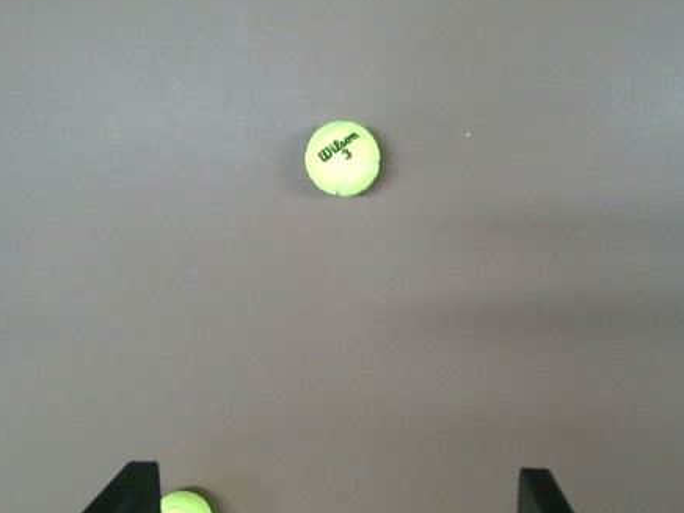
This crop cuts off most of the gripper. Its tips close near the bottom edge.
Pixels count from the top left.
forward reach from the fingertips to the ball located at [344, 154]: 39 centimeters
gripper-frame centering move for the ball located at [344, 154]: 2 centimeters to the left, then 13 centimeters up
